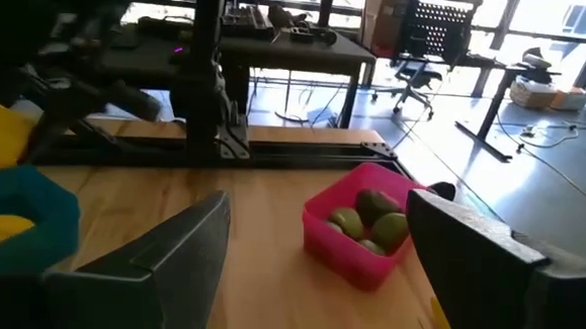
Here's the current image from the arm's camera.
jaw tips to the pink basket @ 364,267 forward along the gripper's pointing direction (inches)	8.2
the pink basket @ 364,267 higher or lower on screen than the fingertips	lower
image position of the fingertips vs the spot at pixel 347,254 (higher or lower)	higher
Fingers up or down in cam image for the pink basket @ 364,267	down
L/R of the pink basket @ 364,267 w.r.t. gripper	right
